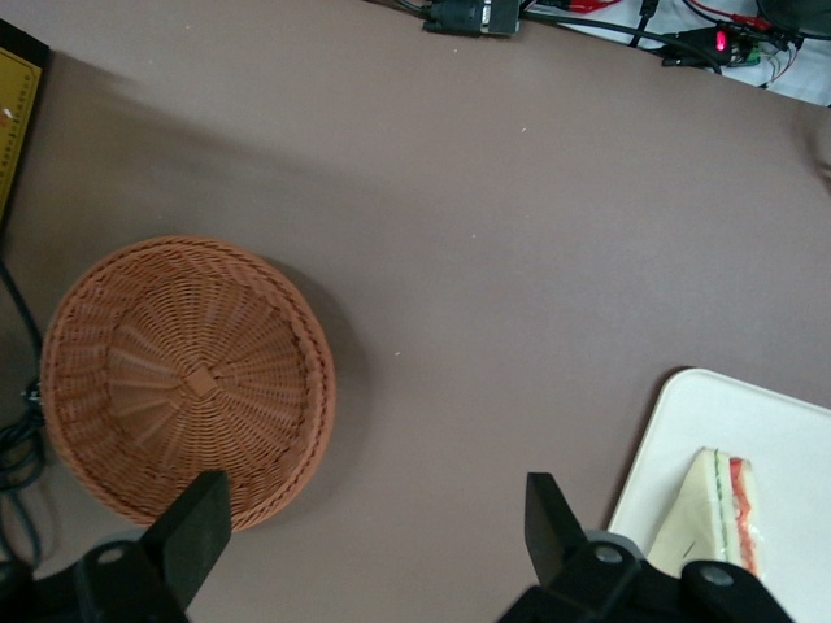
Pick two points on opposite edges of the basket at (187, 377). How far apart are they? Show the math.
Real size ≈ 29.0 cm
Opposite edges: (42, 374), (335, 390)
Size in pixels = sqrt((335 - 42)^2 + (390 - 374)^2) = 293 px
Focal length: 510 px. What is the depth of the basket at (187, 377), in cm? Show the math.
Distance from the camera = focal length * real size / size in pixels = 510 * 29.0 / 293 = 50.5 cm
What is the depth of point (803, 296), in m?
0.488
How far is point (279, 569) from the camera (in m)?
0.545
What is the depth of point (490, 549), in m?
0.528
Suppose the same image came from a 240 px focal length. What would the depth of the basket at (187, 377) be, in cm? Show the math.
Distance from the camera = focal length * real size / size in pixels = 240 * 29.0 / 293 = 23.8 cm
